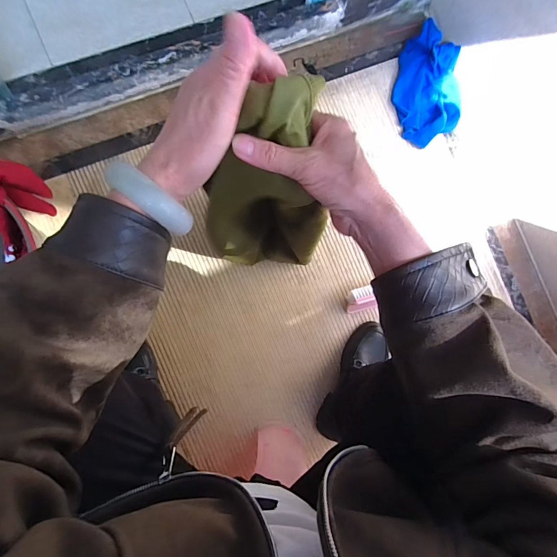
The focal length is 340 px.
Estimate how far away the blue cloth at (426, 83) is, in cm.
76.9
